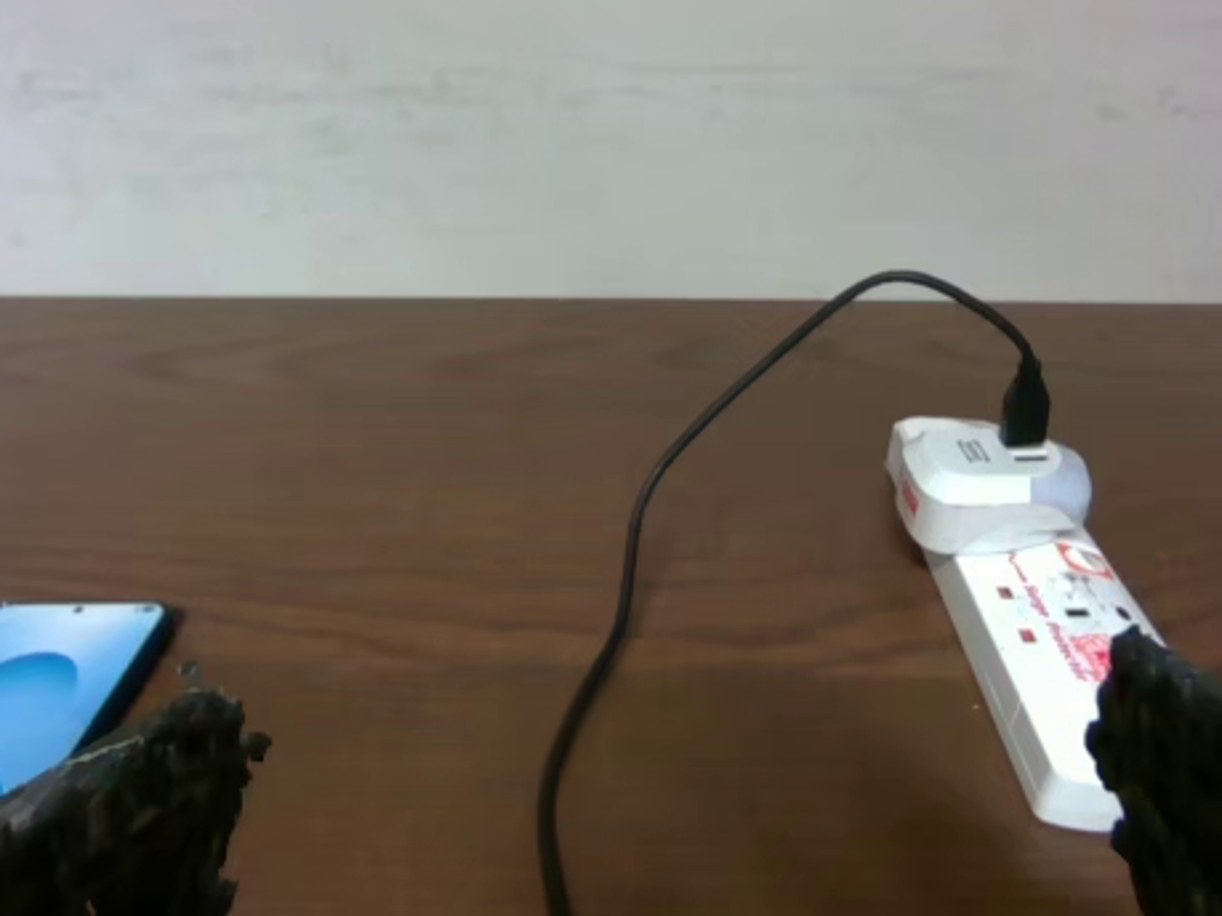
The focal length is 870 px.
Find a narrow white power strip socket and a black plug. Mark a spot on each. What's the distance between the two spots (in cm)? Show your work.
Narrow white power strip socket: at (991, 499), depth ≈ 32.7 cm
Black plug: at (1026, 408), depth ≈ 33.3 cm
Offset across the image ≈ 3.8 cm
Depth offset = 33.3 − 32.7 = 0.6 cm
Straight-line distance = √(offset across the image² + depth offset²) = √(3.8² + 0.6²) = 3.8 cm
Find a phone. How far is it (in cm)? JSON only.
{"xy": [38, 680], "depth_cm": 30.7}
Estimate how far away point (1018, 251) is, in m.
0.589
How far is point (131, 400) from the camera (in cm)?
49.6
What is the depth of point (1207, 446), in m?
0.453
